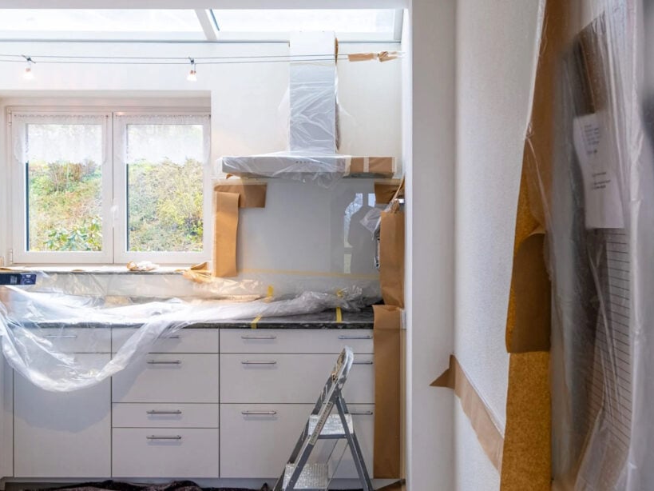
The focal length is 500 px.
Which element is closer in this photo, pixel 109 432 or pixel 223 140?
pixel 109 432

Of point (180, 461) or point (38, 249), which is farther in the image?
point (38, 249)

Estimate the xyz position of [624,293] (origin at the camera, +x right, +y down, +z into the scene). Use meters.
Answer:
(0.35, 0.06, 0.57)

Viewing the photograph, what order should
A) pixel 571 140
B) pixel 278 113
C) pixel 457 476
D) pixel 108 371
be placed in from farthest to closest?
pixel 278 113 > pixel 108 371 > pixel 457 476 > pixel 571 140

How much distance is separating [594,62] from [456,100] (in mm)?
1245

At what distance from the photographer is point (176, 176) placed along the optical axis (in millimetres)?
3204

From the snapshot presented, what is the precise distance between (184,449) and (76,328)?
782 mm

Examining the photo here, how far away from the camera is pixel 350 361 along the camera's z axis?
2023mm

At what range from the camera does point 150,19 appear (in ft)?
9.32

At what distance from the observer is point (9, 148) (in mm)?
3196

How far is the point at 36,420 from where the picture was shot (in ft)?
8.03

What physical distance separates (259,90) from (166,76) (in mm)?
554

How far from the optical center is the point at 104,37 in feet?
9.76

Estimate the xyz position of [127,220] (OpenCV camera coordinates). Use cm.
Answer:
(-126, -16, 321)

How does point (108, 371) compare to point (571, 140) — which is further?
point (108, 371)

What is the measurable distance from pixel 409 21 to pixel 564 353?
1652 millimetres

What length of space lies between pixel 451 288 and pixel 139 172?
222cm

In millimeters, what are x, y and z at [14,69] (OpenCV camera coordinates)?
(-1843, -1037, 3032)

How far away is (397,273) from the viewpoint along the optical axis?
2.48 metres

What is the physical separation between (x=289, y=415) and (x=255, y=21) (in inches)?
85.1

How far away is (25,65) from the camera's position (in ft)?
9.97

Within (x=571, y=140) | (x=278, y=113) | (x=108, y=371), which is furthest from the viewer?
(x=278, y=113)

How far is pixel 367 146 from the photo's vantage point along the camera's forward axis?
2.94 meters
